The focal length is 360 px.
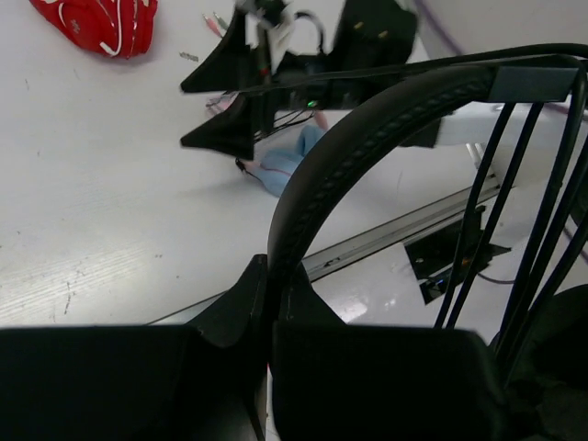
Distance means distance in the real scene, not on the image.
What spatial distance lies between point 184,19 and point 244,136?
383 millimetres

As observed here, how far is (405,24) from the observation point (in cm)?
30.6

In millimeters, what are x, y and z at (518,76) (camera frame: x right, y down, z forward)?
(61, -40, 98)

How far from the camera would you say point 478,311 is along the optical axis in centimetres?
72.6

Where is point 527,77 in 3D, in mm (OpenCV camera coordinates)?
(64, -40, 98)

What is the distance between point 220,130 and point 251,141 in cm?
3.4

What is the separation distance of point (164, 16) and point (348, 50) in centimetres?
43.6

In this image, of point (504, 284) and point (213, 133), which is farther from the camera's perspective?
point (504, 284)

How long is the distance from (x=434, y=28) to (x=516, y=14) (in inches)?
7.67

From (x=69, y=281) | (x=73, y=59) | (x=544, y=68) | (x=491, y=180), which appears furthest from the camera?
(x=491, y=180)

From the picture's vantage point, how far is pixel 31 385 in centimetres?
3.1

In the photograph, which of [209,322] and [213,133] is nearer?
[209,322]

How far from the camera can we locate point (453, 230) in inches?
29.04

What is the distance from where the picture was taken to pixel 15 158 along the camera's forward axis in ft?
1.557

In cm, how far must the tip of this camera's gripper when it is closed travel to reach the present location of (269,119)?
25.0

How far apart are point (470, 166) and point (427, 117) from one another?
2.665ft

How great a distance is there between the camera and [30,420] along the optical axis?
29 millimetres

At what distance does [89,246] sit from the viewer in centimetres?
48.8

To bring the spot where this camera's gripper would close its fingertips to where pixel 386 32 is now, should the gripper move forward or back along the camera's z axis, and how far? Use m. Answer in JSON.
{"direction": "forward", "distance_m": 0.151}

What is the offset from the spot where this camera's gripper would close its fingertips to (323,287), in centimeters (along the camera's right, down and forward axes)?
(5.6, 8.9, 45.5)

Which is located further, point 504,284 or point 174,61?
point 504,284

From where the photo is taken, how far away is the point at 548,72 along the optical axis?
97mm

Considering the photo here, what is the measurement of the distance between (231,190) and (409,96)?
0.502m

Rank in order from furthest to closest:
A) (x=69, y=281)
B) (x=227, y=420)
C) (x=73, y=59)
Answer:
(x=73, y=59) → (x=69, y=281) → (x=227, y=420)

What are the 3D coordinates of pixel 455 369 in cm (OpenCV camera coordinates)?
(1.4, 1.3, 3.2)

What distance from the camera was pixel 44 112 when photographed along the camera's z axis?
500 millimetres

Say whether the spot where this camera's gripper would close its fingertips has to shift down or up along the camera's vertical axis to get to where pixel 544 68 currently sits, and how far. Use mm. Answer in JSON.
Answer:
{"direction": "up", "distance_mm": 59}
